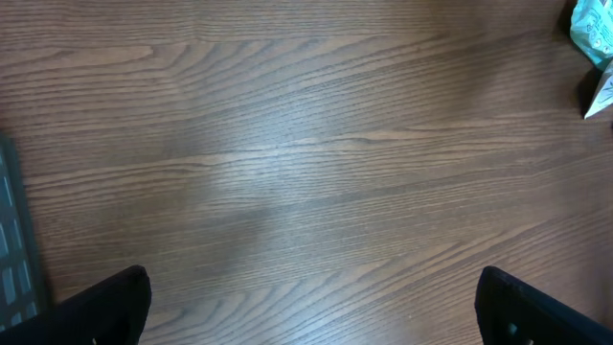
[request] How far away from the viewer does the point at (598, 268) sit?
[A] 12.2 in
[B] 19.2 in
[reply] [B] 19.2 in
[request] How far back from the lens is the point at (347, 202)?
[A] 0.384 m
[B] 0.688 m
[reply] [A] 0.384 m
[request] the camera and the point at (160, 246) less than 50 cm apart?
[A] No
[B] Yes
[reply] [B] Yes
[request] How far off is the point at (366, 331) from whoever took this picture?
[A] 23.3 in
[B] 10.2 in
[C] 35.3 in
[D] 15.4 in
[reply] [D] 15.4 in
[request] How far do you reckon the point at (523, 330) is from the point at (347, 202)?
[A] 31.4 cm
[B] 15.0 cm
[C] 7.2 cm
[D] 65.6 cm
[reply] [A] 31.4 cm
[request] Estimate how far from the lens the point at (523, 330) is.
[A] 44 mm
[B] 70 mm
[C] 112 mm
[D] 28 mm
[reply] [B] 70 mm
